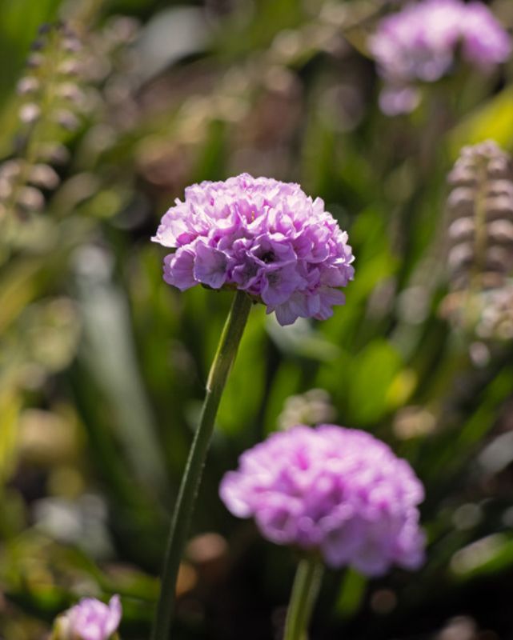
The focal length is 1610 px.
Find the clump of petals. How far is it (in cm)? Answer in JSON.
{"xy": [258, 246], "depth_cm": 19.2}
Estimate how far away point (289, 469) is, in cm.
24.6
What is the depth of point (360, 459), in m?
0.249
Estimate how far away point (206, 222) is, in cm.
19.7
